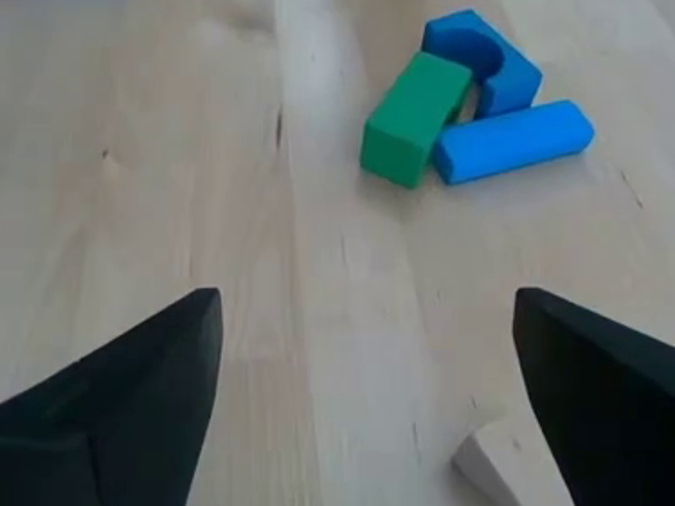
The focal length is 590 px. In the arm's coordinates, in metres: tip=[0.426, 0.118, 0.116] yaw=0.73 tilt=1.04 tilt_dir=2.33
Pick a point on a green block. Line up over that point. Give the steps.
Green block: at (416, 116)
Going straight down, the gripper lands at: (355, 491)
Error right in the picture ≈ 0.033 m
Error up in the picture ≈ 0.151 m
Picture right, in the arm's axes = (cos(yaw), sin(yaw)) = (cos(0.73), sin(0.73)) = (0.745, 0.667)
Picture up, in the arm's axes = (-sin(yaw), cos(yaw)) = (-0.667, 0.745)
Move = error right · picture right + error up · picture up = 0.033 · (0.745, 0.667) + 0.151 · (-0.667, 0.745) = (-0.076, 0.135) m
Target = tip + move = (0.426, 0.118) + (-0.076, 0.135) = (0.350, 0.253) m
Length of the move = √((-0.076)² + 0.135²) = 0.155 m
Already lined up (within 0.02 m)? 0.155 ≥ 0.02, so no
